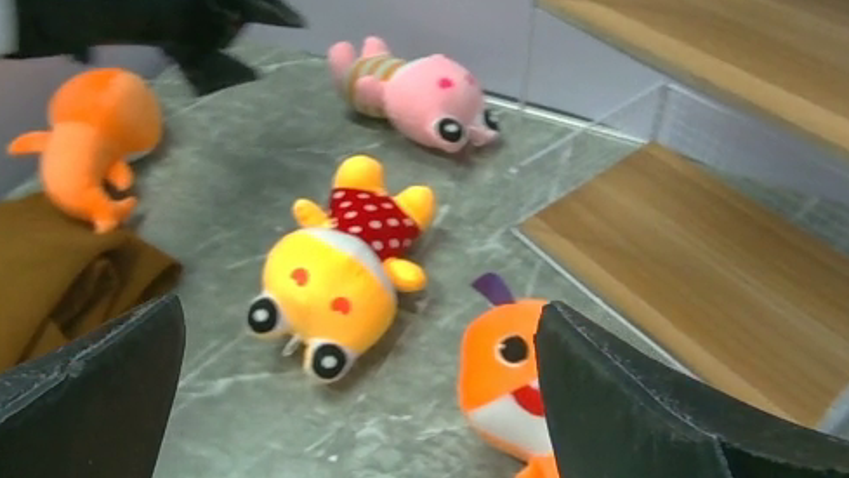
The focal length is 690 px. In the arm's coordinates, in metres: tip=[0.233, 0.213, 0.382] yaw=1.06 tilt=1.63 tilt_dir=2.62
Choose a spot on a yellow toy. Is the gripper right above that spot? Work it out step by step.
Yellow toy: at (337, 273)
Where the gripper would land: below the picture
Offset right in the picture: about -0.068 m
Offset up in the picture: about 0.259 m
Picture right, in the arm's axes = (cos(yaw), sin(yaw)) = (cos(1.06), sin(1.06)) = (0.489, 0.872)
Picture up, in the arm's axes = (-sin(yaw), cos(yaw)) = (-0.872, 0.489)
Move = offset right * picture right + offset up * picture up = -0.068 * (0.489, 0.872) + 0.259 * (-0.872, 0.489) = (-0.259, 0.067) m
Target = tip + move = (0.233, 0.213) + (-0.259, 0.067) = (-0.026, 0.280) m
Distance to move = sqrt((-0.259)^2 + 0.067^2) = 0.268 m
Lined up (within 0.02 m)? 0.268 >= 0.02, so no
